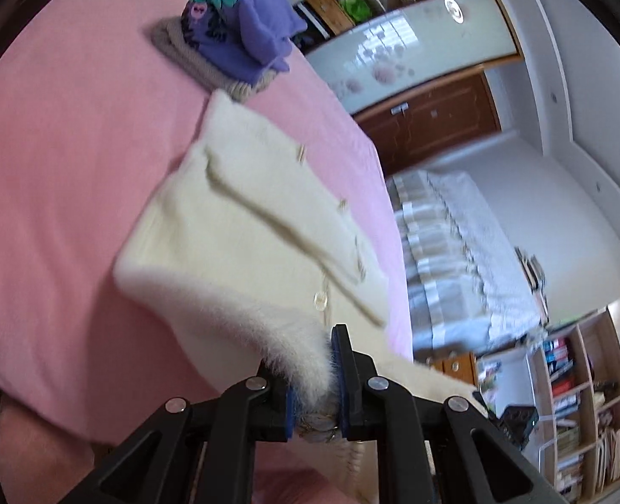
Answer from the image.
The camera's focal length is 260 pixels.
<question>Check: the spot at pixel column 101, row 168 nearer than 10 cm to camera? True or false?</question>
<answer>False.</answer>
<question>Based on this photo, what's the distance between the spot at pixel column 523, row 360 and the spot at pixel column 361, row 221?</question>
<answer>About 160.7 cm.</answer>
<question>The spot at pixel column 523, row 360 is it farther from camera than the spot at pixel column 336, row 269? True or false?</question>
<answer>True.</answer>
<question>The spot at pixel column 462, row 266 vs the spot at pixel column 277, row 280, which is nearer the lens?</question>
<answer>The spot at pixel column 277, row 280.</answer>
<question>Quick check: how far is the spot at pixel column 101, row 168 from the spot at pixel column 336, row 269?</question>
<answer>About 39.8 cm.</answer>
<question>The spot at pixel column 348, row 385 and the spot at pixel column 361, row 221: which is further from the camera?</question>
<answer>The spot at pixel column 361, row 221.</answer>
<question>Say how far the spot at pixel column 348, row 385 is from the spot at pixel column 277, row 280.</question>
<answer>About 26.1 cm.</answer>
